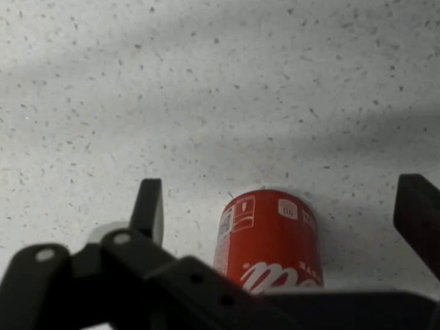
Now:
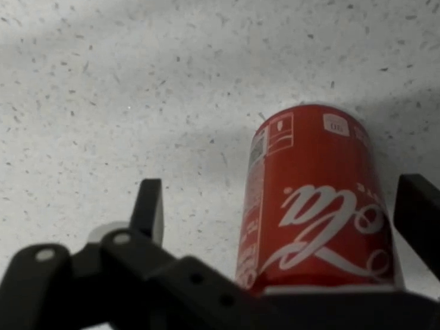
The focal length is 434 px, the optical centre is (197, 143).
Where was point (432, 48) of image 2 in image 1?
[363, 154]
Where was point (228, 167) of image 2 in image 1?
[200, 232]
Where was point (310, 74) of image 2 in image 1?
[270, 165]
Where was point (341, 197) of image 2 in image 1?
[285, 274]
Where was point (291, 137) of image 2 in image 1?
[251, 218]
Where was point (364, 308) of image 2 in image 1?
on the gripper
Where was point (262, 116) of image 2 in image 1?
[231, 195]
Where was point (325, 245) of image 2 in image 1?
hidden
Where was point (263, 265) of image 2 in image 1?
hidden
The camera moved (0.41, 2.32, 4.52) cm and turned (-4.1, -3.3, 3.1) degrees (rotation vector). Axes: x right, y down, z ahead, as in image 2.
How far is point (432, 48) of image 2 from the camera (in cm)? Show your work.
In image 1: (363, 154)
Lens distortion: small
Corrected for the turn = (363, 154) rotated by (4.1, 3.3, -3.1) degrees = (392, 113)
Parallax in y = 113 − 48 = 65 px
Pixels from centre = 113 − 143 = -30 px
Depth = (focal length × move down − pixels from centre × move ahead) / parallax = (434 × 2.32 − (-30) × 4.52) / 65 = (1006.88 − (-135.6)) / 65 = 1142.48 / 65 = 17.6 cm
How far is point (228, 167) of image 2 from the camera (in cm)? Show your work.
In image 1: (200, 232)
Lens distortion: small
Corrected for the turn = (200, 232) rotated by (4.1, 3.3, -3.1) degrees = (229, 199)
Parallax in y = 199 − 167 = 32 px
Pixels from centre = 199 − 143 = 56 px
Depth = (focal length × move down − pixels from centre × move ahead) / parallax = (434 × 2.32 − 56 × 4.52) / 32 = (1006.88 − 253.12) / 32 = 753.76 / 32 = 23.6 cm
